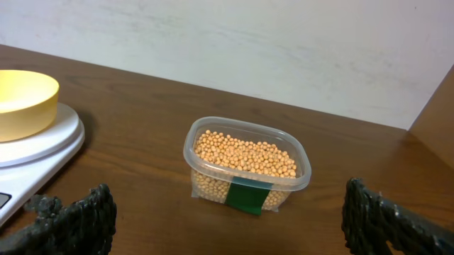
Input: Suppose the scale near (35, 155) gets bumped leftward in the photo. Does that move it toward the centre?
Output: no
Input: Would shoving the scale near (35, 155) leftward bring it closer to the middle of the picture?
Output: no
